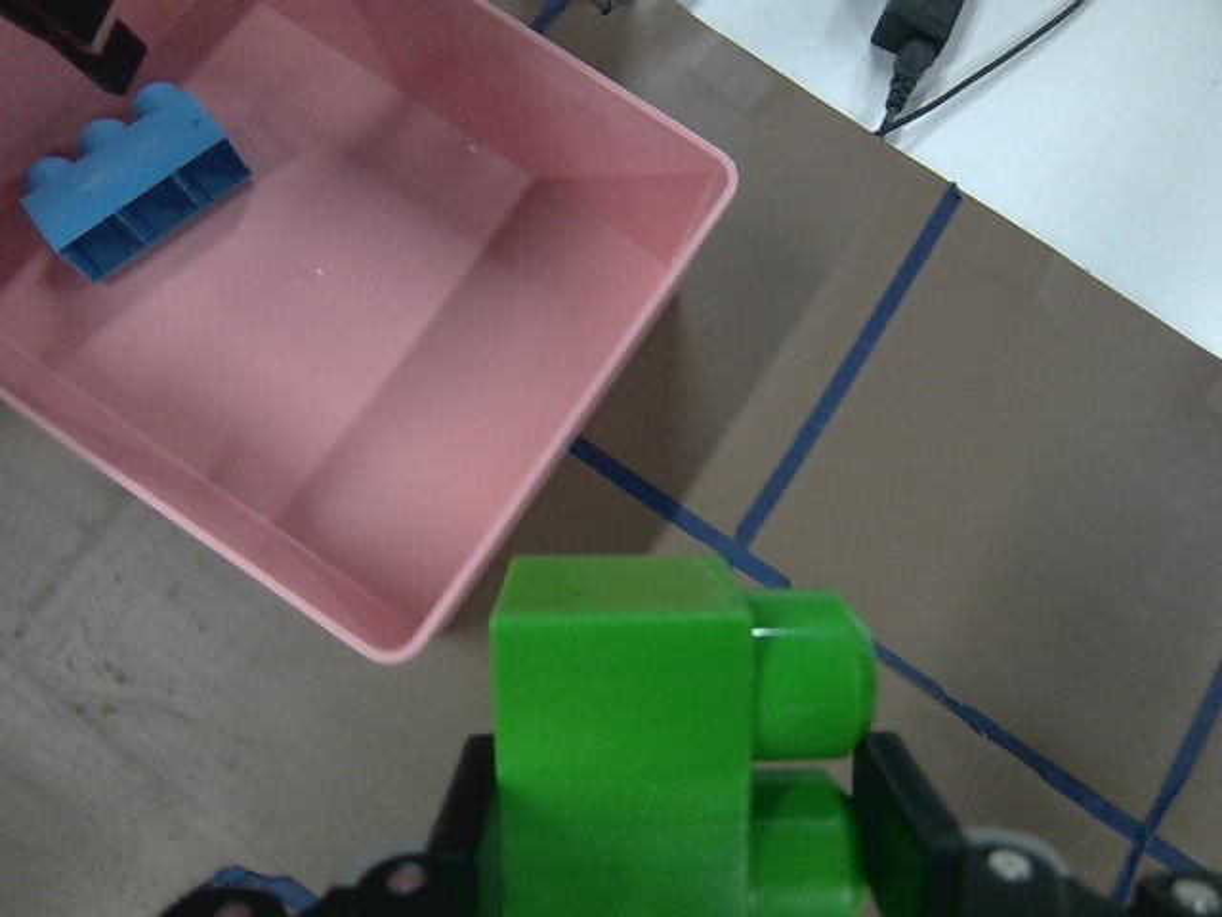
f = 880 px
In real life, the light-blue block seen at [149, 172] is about 3.8 inches long.
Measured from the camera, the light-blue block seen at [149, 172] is 16.5 inches away.
